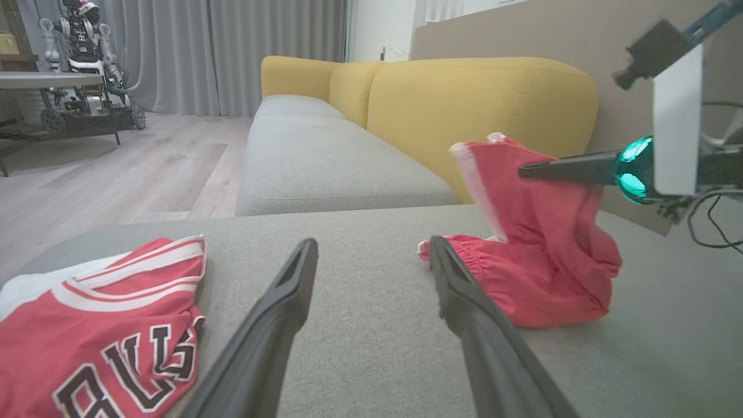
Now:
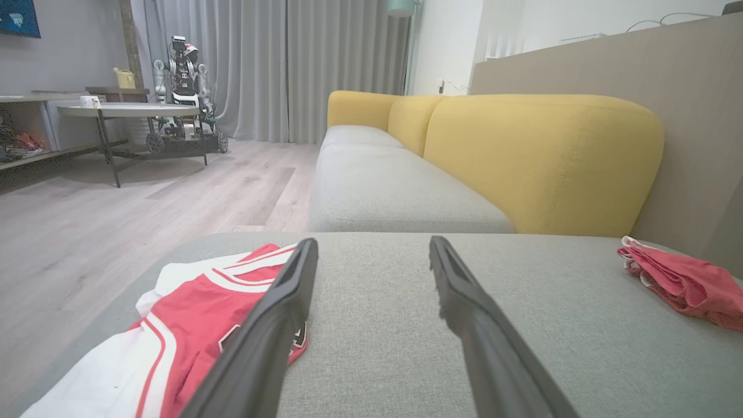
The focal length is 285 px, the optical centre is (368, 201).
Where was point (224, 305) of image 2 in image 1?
[73, 334]
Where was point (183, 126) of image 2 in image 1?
[87, 100]
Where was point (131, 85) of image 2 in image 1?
[13, 49]
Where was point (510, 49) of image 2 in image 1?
[450, 11]
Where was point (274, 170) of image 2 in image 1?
[202, 147]
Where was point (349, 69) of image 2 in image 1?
[283, 32]
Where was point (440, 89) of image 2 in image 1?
[381, 56]
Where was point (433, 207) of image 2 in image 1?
[374, 180]
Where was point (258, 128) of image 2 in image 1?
[182, 100]
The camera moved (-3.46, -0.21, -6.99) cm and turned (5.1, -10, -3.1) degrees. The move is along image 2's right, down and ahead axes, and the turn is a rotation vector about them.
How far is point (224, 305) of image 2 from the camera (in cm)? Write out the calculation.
Same point in image 1: (73, 334)
Lens distortion: too large to triangulate
Depth ≈ 29.2 cm
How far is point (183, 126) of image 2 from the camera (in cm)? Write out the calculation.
Same point in image 1: (87, 100)
Lens distortion: too large to triangulate
Depth ≈ 250.6 cm
